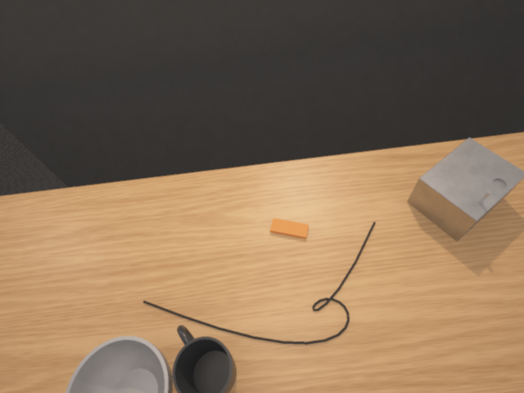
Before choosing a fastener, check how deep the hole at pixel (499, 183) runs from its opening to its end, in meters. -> 0.003 meters.
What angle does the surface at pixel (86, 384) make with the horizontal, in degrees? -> 72°.
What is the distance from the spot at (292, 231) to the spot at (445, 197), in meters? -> 0.236 meters.
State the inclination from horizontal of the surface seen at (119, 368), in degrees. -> 42°.
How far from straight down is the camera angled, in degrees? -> 32°.
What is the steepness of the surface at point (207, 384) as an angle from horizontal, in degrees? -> 0°.
